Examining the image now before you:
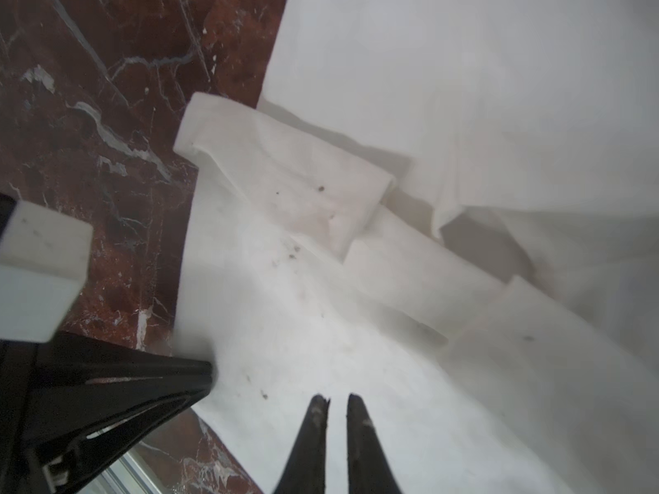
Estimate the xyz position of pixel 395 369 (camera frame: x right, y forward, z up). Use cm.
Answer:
(3.0, 12.6, -5.2)

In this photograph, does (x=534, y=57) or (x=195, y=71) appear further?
(x=195, y=71)

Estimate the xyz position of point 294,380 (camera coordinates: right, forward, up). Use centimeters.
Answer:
(-1.9, 14.9, -6.7)

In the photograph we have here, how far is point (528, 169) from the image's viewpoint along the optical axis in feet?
0.32

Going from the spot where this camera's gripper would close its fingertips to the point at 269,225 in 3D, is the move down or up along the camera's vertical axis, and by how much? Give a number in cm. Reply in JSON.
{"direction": "up", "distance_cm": 6.1}

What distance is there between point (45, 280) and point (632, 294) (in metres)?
0.18

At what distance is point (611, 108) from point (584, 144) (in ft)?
0.04

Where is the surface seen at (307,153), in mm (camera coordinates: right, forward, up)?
(-10, 129, 40)

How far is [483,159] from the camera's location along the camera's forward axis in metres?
0.10

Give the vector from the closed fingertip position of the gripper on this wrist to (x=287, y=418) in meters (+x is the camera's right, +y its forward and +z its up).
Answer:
(-0.023, 0.060, -0.038)

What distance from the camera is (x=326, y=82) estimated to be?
129mm

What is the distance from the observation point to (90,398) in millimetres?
123

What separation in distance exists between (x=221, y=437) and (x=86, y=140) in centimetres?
23.0

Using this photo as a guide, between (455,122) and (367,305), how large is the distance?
7.8 cm

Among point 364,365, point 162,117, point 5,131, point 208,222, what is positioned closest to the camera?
point 364,365

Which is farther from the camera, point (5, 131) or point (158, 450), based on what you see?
point (5, 131)

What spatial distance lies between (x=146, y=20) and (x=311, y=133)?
0.14 m

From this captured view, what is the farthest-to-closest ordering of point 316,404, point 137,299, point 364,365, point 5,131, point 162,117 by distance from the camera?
point 5,131 → point 137,299 → point 162,117 → point 364,365 → point 316,404

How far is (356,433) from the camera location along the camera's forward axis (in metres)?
0.07

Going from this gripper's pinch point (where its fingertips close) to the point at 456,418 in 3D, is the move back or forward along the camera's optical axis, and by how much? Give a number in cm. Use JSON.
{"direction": "forward", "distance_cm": 2.3}

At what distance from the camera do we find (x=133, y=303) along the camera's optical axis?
22.1 centimetres

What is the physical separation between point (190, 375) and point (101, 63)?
212 mm

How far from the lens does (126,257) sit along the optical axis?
0.22 m

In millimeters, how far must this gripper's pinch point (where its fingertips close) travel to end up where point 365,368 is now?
43

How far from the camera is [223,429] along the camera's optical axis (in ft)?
0.58

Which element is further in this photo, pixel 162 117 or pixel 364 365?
pixel 162 117

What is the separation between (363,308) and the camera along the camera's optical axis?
0.13 metres
